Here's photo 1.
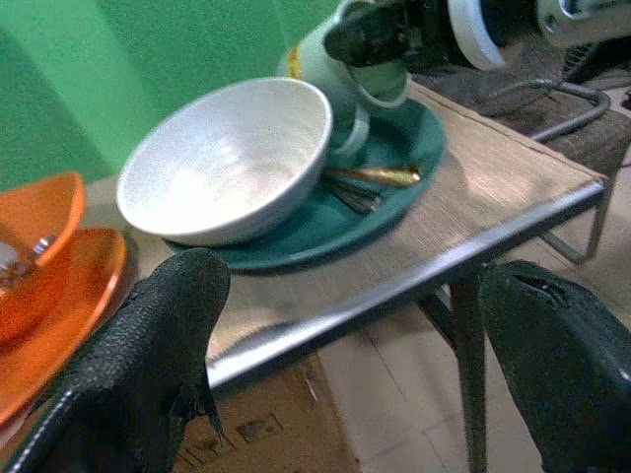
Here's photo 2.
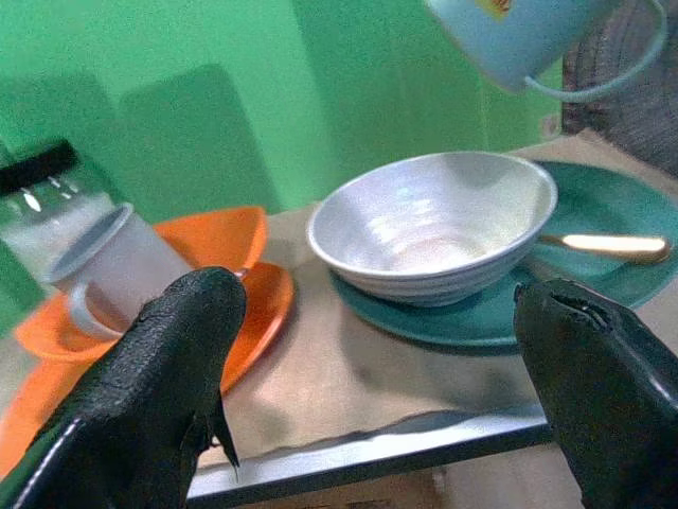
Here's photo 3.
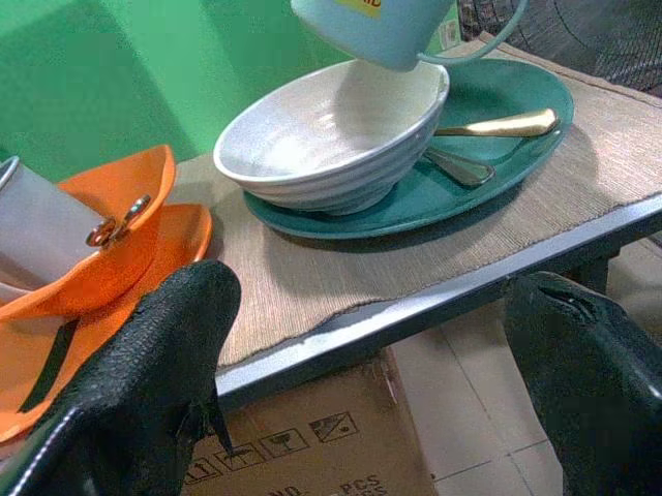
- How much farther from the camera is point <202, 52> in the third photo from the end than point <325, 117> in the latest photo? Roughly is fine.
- 10 cm
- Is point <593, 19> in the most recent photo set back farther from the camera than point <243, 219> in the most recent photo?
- Yes
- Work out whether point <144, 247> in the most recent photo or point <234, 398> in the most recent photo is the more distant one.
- Point <144, 247> in the most recent photo
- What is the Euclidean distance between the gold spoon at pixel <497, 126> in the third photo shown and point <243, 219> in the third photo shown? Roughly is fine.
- Roughly 19 cm
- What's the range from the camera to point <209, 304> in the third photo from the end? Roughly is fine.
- Roughly 9 cm
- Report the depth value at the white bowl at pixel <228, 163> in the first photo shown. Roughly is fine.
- Roughly 32 cm
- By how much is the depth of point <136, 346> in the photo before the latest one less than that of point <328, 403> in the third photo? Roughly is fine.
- 38 cm
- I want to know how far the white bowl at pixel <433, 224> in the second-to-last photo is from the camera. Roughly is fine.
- Roughly 32 cm
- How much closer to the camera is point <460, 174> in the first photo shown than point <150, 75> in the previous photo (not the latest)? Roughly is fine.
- 14 cm
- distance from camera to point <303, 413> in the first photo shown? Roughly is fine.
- Roughly 49 cm
